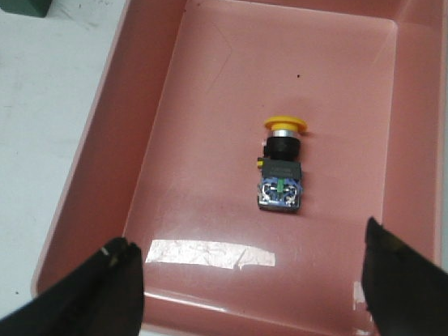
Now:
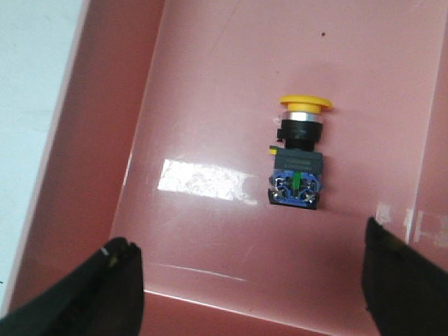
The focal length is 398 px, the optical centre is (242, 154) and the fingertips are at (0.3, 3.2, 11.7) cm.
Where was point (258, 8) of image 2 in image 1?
[245, 58]
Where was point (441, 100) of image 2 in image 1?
[396, 125]
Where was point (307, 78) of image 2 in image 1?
[287, 109]
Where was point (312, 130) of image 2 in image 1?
[292, 144]
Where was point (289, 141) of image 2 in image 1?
[273, 154]
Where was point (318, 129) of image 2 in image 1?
[297, 144]
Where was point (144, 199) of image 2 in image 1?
[150, 212]
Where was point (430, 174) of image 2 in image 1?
[392, 185]
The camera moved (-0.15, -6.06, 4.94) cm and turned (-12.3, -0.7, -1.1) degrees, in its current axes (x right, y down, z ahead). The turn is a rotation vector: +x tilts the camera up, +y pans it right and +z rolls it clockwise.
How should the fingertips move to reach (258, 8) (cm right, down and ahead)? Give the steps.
In image 1: (245, 58)
Lens distortion: small
With the camera's turn undone = (245, 58) rotated by (12.3, 0.7, 1.1) degrees = (253, -39)
Shift in y = -39 - 8 = -47 px
Pixels from centre = -39 - 154 = -193 px
Depth = (focal length * move down - pixels from centre * move ahead) / shift = (398 * (-6.06) - (-193) * 4.94) / (-47) = (-2411.88 - (-953.42)) / (-47) = -1458.46 / (-47) = 31.0 cm
Right of the camera = (x - centre x) * depth / focal length = (258 - 242) * 31.0 / 398 = 1.2 cm
Down from the camera = (y - centre y) * depth / focal length = (8 - 154) * 31.0 / 398 = -11.4 cm
Offset = (right, down, depth) - fingertips = (1.2, -11.4, 31.0) - (0.3, 3.2, 11.7) = (0.9, -14.6, 19.3) cm
Would closing now pinch that exact spot? no
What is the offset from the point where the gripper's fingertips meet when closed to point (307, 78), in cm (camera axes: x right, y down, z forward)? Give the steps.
In image 1: (287, 109)
Lens distortion: small
With the camera's turn undone = (287, 109) rotated by (12.3, 0.7, 1.1) degrees = (296, 20)
Shift in y = 20 - 78 = -58 px
Pixels from centre = 20 - 154 = -134 px
Depth = (focal length * move down - pixels from centre * move ahead) / shift = (398 * (-6.06) - (-134) * 4.94) / (-58) = (-2411.88 - (-661.96)) / (-58) = -1749.92 / (-58) = 30.2 cm
Right of the camera = (x - centre x) * depth / focal length = (307 - 242) * 30.2 / 398 = 4.9 cm
Down from the camera = (y - centre y) * depth / focal length = (78 - 154) * 30.2 / 398 = -5.8 cm
Offset = (right, down, depth) - fingertips = (4.9, -5.8, 30.2) - (0.3, 3.2, 11.7) = (4.6, -9.0, 18.5) cm
Would closing now pinch that exact spot? no
